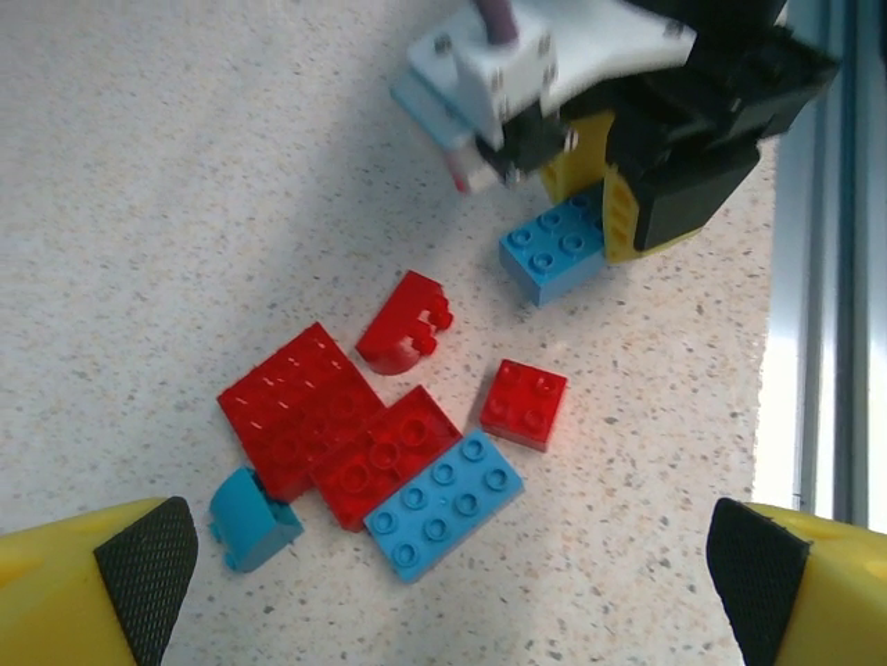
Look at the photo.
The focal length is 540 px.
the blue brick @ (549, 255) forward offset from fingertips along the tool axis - 6.3 inches
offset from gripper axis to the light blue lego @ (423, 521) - 0.5 inches to the left; 3.9 inches down
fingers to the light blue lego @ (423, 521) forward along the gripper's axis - 3.8 inches
